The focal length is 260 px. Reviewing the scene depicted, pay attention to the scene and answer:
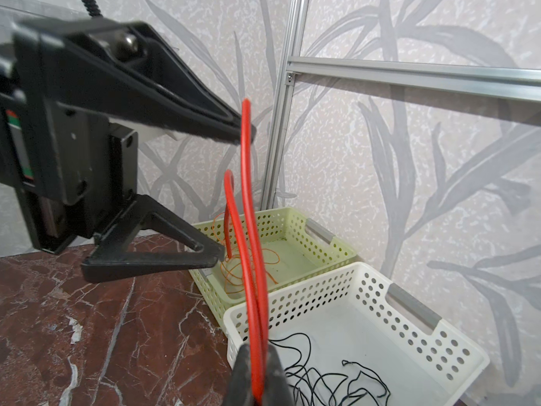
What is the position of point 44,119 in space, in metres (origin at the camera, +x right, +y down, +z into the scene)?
(-0.084, -0.029, 0.093)

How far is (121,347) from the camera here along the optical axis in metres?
0.354

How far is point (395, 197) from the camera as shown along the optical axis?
0.493 m

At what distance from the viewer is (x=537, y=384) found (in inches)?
13.98

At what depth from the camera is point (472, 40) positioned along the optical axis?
0.385 m

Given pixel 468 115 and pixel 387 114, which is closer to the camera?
pixel 468 115

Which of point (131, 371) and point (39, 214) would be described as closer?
point (39, 214)

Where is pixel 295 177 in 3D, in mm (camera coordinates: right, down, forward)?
(65, -63, 717)

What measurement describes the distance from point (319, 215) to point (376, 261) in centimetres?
17.0

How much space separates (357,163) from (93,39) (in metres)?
0.521

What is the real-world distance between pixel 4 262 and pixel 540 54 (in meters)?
0.855

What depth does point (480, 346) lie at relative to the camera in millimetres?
366

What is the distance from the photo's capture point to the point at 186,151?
63.5 cm

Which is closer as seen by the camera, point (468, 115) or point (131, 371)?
point (131, 371)

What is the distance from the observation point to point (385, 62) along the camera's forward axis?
43.9 centimetres

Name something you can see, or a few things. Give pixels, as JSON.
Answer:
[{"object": "thin orange cable", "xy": [238, 273]}]

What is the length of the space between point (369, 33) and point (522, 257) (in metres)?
0.417

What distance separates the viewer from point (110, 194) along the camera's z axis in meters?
0.169
